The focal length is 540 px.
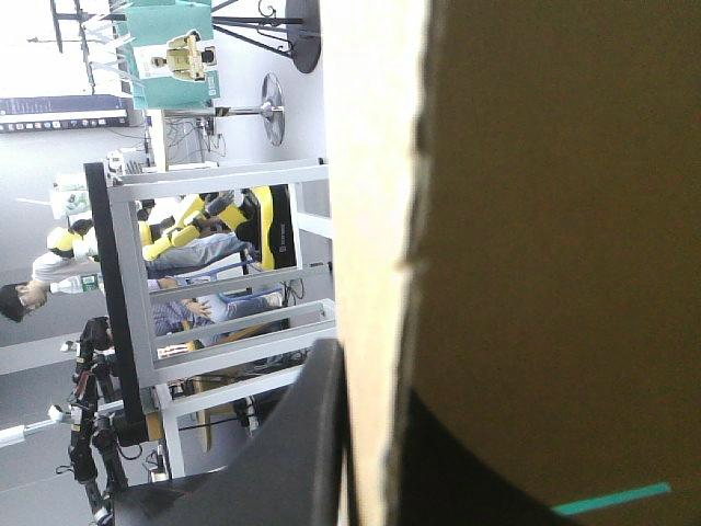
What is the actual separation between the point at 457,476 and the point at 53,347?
466.2 cm

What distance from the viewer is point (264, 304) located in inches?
130.99

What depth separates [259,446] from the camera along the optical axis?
0.077 m

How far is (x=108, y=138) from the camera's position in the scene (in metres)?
4.564

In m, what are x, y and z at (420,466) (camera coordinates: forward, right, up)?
(0.071, 0.010, -0.030)

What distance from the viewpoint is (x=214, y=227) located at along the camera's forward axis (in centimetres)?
340.4

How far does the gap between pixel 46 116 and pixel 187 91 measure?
275.0 cm

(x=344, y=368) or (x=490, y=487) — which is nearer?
(x=490, y=487)

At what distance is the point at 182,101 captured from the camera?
2.269 m

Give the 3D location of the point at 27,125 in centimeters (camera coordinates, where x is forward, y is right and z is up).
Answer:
(431.0, -250.3, 86.8)

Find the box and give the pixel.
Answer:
[548, 219]

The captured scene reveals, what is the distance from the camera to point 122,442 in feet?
5.214

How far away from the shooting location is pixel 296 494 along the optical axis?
6.4 centimetres

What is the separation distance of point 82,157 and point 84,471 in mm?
3532

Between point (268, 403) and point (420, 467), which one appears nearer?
point (420, 467)

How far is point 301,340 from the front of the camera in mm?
1932

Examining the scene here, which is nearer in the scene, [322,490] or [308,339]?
[322,490]

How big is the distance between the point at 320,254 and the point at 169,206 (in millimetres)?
1070
